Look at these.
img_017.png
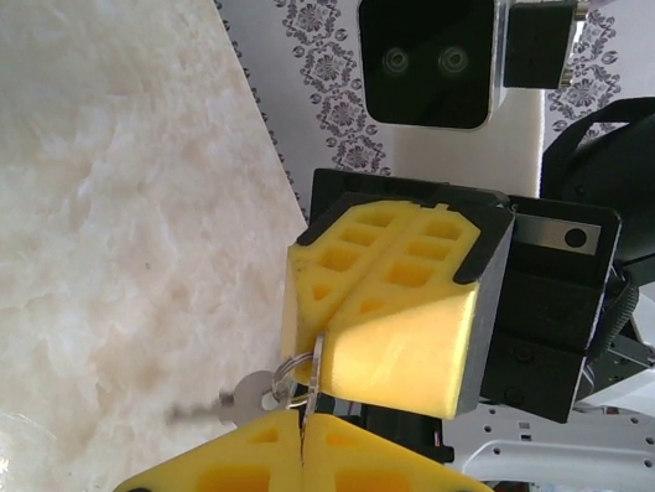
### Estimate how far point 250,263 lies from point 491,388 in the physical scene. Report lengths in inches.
13.4

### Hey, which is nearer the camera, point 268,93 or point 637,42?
point 637,42

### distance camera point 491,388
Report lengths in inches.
6.4

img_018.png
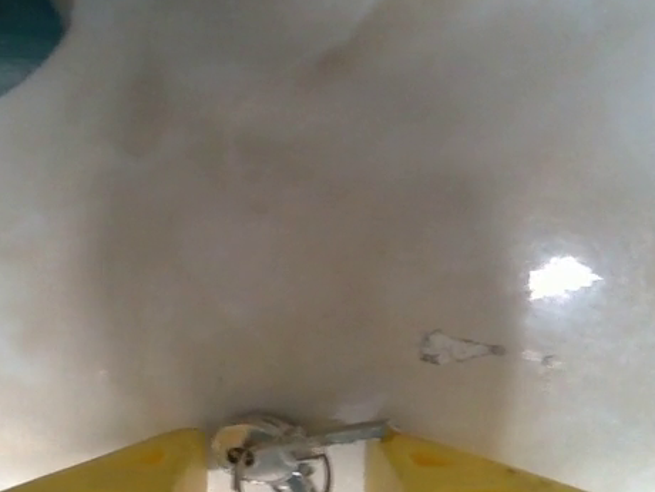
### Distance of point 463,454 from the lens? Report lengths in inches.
3.2

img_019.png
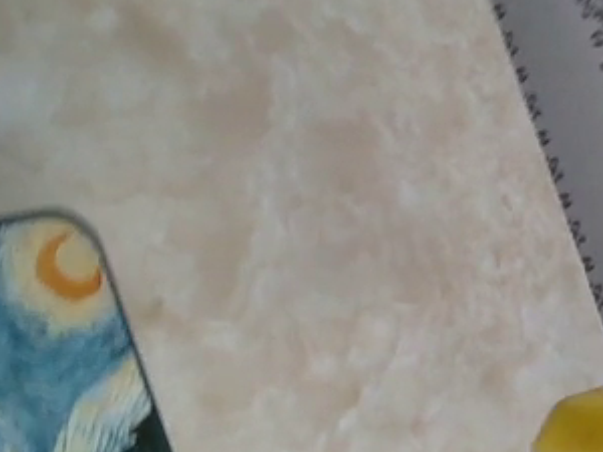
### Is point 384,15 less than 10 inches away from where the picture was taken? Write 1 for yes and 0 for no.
0

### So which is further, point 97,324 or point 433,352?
point 433,352

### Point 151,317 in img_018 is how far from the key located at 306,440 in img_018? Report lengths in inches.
1.2

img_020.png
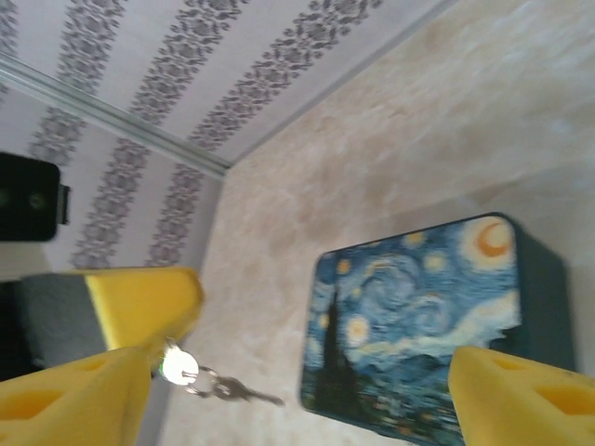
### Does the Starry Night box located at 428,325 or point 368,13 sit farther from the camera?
point 368,13

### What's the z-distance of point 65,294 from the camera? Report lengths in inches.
5.4

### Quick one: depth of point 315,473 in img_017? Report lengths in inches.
2.7

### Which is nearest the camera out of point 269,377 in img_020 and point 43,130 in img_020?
point 269,377 in img_020

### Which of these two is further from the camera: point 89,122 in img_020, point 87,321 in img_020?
point 89,122 in img_020

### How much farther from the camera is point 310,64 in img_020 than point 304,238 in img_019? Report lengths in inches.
7.1

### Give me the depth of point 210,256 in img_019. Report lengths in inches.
14.3

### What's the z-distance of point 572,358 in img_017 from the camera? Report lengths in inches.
6.0

